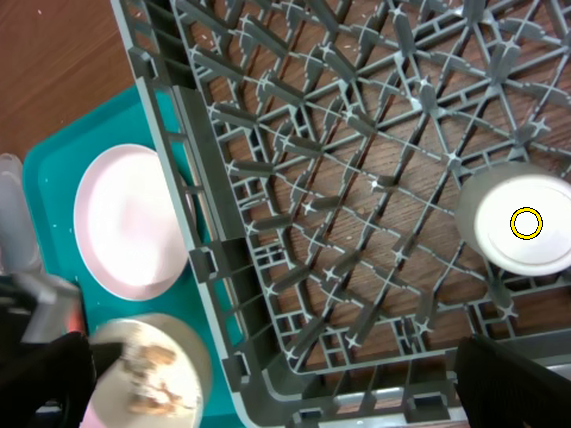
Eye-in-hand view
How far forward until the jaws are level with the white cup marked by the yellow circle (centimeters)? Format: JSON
{"result_cm": 11.6}
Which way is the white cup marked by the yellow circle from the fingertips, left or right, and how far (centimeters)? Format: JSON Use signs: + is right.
{"right_cm": 13.6}
